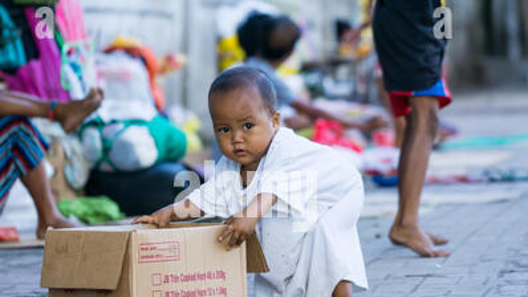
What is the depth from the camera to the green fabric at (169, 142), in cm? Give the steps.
Edges: (160, 114), (173, 162)
True span parallel to the image plane ≈ 34.6 cm
Apparent span = sqrt((173 - 160)^2 + (162 - 114)^2) = 50 px
Focal length ≈ 1700 px
Depth = focal length * true span / apparent span = 1700 * 34.6 / 50 = 1176.4 cm
